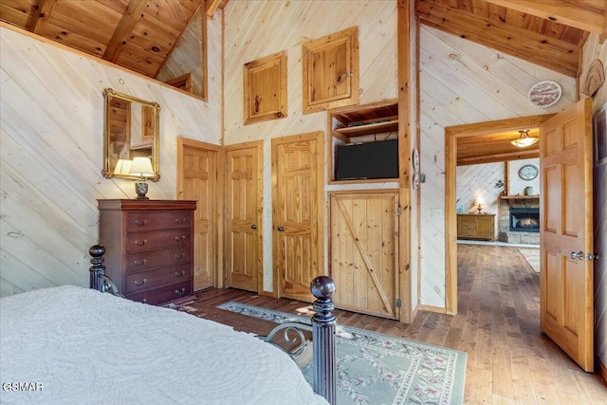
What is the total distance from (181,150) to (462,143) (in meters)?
5.57

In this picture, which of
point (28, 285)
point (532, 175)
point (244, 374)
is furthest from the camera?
point (532, 175)

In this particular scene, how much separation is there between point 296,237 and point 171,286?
162cm

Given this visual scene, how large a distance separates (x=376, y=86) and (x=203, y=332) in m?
3.27

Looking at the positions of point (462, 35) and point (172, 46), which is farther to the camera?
point (172, 46)

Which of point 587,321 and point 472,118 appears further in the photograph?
point 472,118

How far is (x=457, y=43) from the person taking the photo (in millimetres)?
3486

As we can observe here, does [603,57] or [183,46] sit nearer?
[603,57]

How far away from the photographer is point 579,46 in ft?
9.00

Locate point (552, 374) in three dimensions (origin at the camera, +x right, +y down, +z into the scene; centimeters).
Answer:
(186, 128, 222)

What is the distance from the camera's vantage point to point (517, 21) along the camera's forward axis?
9.68 feet

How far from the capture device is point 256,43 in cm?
440

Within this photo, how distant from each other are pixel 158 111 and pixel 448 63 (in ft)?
11.9

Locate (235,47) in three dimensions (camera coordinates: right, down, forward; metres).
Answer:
(-1.05, -2.40, 4.62)

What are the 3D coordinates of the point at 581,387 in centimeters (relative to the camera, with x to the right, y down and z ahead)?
(192, 128, 206)

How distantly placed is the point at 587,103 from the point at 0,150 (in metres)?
4.79

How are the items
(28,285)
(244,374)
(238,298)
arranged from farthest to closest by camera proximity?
(238,298)
(28,285)
(244,374)

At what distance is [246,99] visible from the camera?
177 inches

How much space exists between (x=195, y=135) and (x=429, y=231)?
3.44 metres

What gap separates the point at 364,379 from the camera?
213cm

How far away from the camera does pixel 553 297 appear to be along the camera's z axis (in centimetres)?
273

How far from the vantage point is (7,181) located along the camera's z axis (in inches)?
103

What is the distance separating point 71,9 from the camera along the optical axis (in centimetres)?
358
